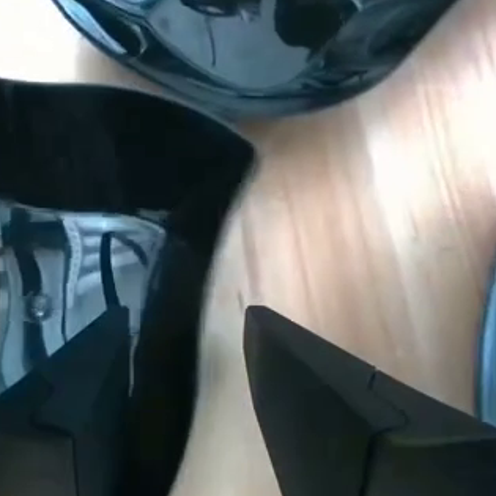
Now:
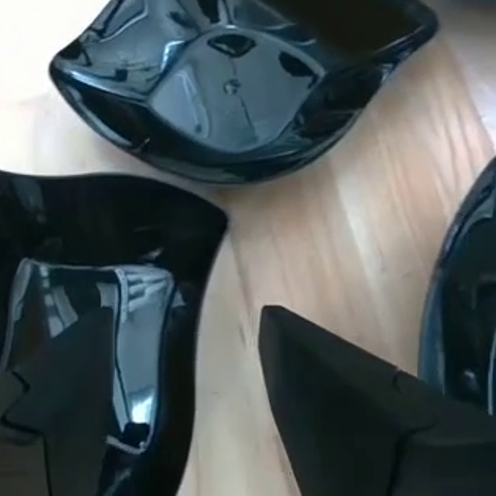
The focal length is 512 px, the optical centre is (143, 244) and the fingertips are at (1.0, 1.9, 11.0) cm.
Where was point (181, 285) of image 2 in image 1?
[175, 244]
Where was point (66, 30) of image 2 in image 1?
out of view
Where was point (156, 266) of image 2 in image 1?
[147, 217]
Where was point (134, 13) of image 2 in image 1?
out of view
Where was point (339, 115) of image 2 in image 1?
[378, 55]
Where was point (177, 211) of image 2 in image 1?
[185, 145]
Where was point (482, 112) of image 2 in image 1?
out of view
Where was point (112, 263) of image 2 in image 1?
[92, 209]
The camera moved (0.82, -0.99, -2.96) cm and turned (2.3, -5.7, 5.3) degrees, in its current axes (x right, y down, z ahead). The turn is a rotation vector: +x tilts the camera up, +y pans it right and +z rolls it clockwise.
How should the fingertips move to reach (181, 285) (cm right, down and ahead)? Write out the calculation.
Same point in image 1: (175, 244)
Lens distortion: small
With the camera's turn undone = (175, 244) rotated by (-2.3, 5.7, -5.3) degrees = (227, 259)
Disparity in x = 227 - 181 = 46 px
Pixels from centre = 227 - 143 = 84 px
Depth = (focal length * move right - pixels from centre * move ahead) / disparity = (512 * 0.82 - 84 * (-2.96)) / 46 = (419.84 - (-248.64)) / 46 = 668.48 / 46 = 14.5 cm
Right of the camera = (x - centre x) * depth / focal length = (181 - 143) * 14.5 / 512 = 1.1 cm
Down from the camera = (y - centre y) * depth / focal length = (285 - 244) * 14.5 / 512 = 1.2 cm
Offset = (right, down, depth) - fingertips = (1.1, 1.2, 14.5) - (1.0, 1.9, 11.0) = (0.1, -0.7, 3.5) cm
Between the fingers? no
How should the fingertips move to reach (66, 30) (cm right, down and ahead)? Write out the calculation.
Same point in image 1: out of view, so can't triangulate
Depth ~ 20.3 cm
Right of the camera = (x - centre x) * depth / focal length = (66 - 143) * 20.3 / 512 = -3.1 cm
Down from the camera = (y - centre y) * depth / focal length = (30 - 244) * 20.3 / 512 = -8.5 cm
Offset = (right, down, depth) - fingertips = (-3.1, -8.5, 20.3) - (1.0, 1.9, 11.0) = (-4.1, -10.4, 9.3) cm
Between the fingers? no
